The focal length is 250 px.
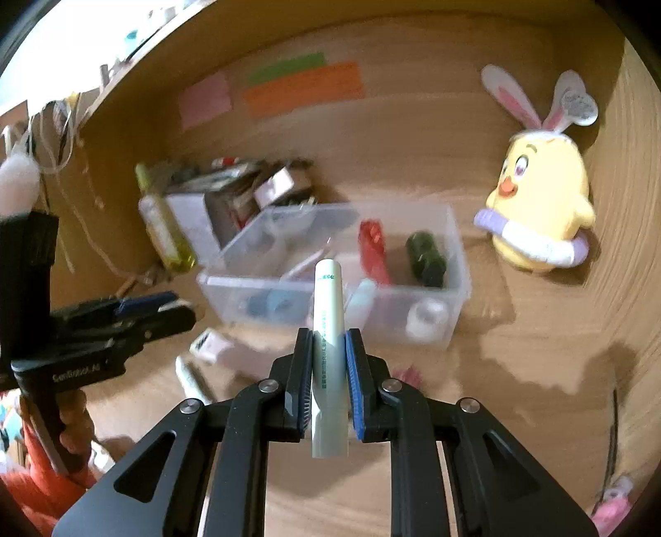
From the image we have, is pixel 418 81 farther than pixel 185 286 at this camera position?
No

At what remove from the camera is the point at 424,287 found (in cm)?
26.5

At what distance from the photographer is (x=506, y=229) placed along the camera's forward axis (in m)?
0.219

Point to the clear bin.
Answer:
(455,248)

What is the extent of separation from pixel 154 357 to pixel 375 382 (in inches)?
12.36

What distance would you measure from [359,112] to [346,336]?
35.4 cm

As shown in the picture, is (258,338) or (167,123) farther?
(167,123)

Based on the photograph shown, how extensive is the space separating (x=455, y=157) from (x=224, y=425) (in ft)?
1.353

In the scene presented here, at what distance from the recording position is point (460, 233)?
35.9 centimetres

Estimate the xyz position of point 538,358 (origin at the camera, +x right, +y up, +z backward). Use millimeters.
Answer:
(203, -80, -171)

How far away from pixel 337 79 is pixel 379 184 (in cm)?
18.8

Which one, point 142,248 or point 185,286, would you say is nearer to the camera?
point 185,286

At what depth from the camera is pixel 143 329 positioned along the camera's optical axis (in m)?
0.129

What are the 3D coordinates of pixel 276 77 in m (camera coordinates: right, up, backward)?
(-0.083, 0.327, -0.327)

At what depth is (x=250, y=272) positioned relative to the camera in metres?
0.326

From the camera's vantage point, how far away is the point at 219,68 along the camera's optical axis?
0.330 m

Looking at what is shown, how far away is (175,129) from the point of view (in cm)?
43.7

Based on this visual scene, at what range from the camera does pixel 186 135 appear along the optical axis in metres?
0.440
